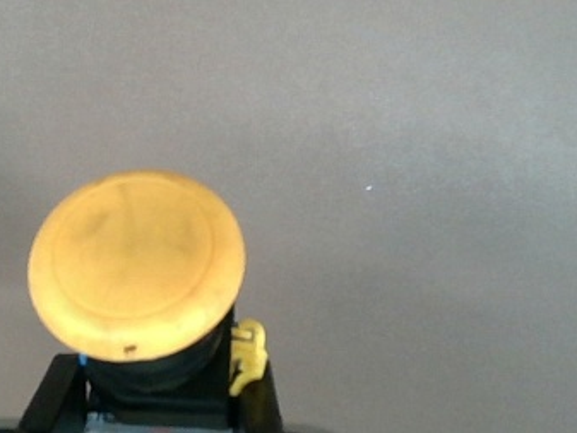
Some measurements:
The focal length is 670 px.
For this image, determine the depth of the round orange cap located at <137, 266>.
11.6 centimetres
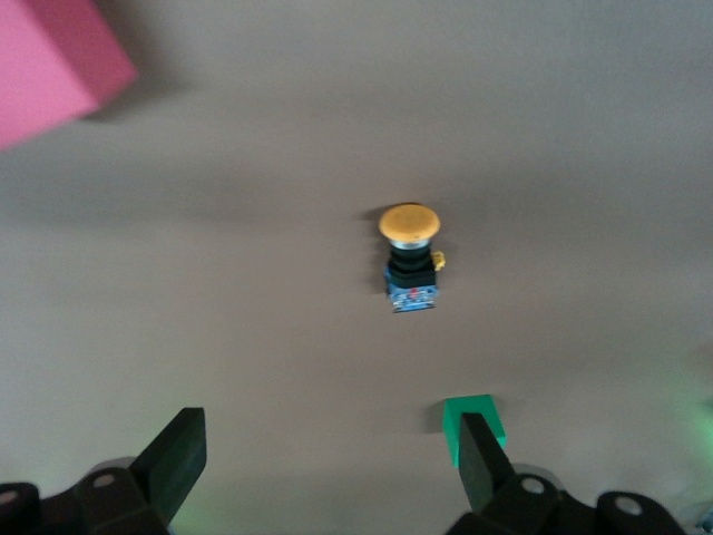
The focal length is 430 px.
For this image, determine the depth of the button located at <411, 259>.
29.6 centimetres
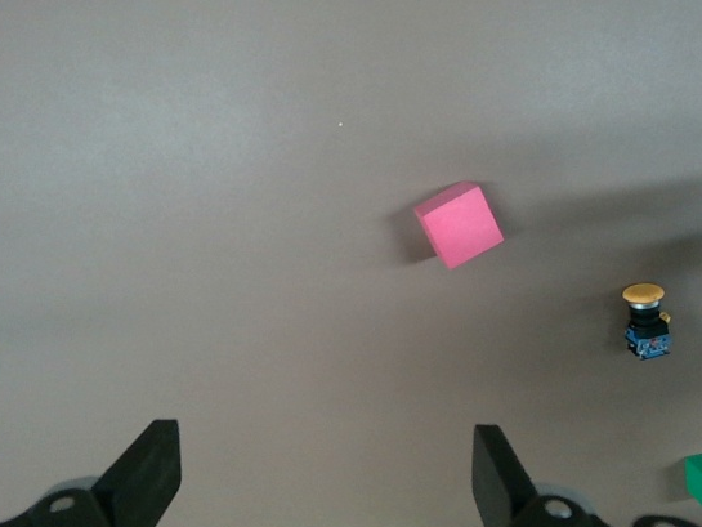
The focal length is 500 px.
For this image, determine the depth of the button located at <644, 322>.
53.1 centimetres
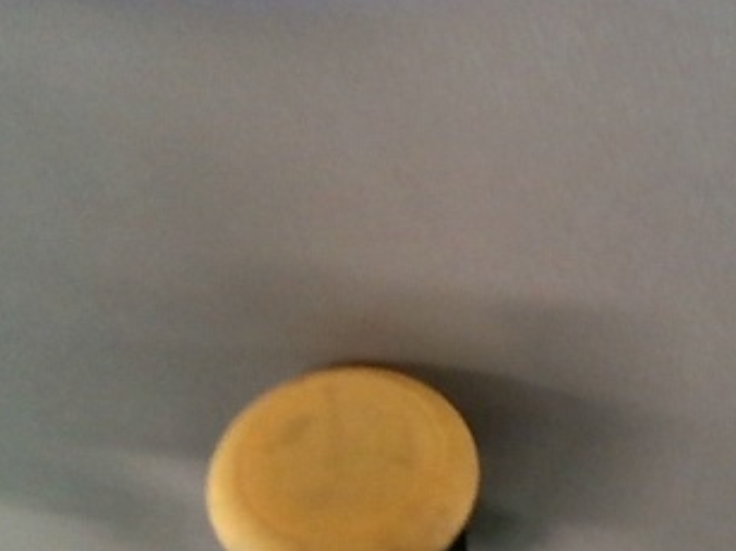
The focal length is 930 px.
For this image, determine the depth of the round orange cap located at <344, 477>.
12.7 centimetres
